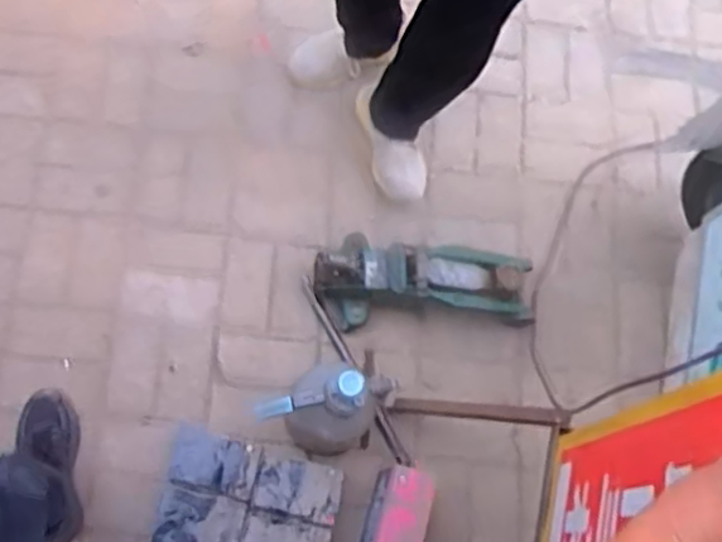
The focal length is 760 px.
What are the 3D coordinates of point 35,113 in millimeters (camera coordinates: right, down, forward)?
(-678, -330, 1553)

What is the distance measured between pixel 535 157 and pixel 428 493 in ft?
2.52

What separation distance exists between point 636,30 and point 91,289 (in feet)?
4.32

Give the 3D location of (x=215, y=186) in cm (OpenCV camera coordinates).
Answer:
(-29.6, -17.1, 153.3)

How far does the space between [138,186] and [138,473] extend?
563 millimetres

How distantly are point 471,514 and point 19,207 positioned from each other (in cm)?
103.1

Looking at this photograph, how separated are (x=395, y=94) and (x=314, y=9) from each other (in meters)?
0.39

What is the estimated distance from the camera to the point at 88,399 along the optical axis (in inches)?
55.86

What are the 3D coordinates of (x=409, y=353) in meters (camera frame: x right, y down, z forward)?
(0.092, 0.159, 1.489)

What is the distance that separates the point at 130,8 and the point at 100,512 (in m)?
1.06

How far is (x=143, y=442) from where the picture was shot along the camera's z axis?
4.439ft

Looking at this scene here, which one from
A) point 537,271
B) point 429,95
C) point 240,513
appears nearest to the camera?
point 240,513

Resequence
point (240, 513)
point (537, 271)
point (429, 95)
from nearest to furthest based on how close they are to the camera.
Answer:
point (240, 513) < point (429, 95) < point (537, 271)

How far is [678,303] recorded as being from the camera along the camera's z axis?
120.5cm

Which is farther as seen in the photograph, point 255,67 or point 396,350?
point 255,67

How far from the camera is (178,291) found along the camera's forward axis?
4.738 ft

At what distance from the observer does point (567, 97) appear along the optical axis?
5.600 feet

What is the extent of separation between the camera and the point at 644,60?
1768 mm

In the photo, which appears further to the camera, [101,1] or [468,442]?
[101,1]

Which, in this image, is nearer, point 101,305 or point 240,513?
point 240,513

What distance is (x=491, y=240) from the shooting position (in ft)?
5.27

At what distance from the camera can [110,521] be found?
4.277 feet

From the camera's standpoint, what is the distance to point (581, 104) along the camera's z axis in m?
1.71
